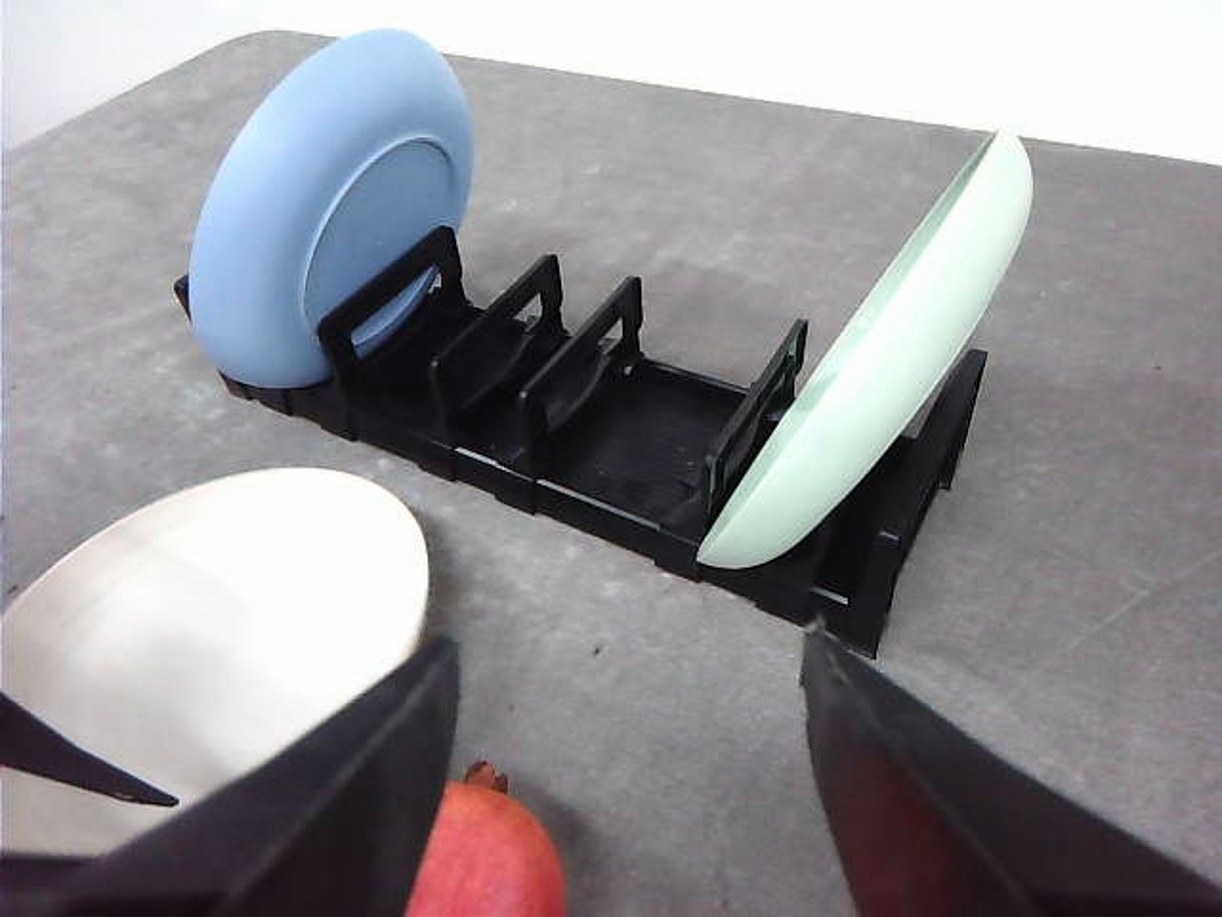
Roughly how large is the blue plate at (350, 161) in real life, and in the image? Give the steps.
Real span: about 17.9 cm
Edges: (203, 344), (446, 65)
Span in pixels = sqrt((446 - 203)^2 + (344 - 65)^2) = 370 px
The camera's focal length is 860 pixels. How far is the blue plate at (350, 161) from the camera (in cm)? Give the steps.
Distance = focal length * real span / span in pixels = 860 * 17.9 / 370 = 41.6 cm
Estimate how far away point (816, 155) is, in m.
0.665
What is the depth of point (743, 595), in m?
0.389
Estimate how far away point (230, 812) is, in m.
0.078
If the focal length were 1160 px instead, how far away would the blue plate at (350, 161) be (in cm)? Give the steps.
Distance = focal length * real span / span in pixels = 1160 * 17.9 / 370 = 56.1 cm
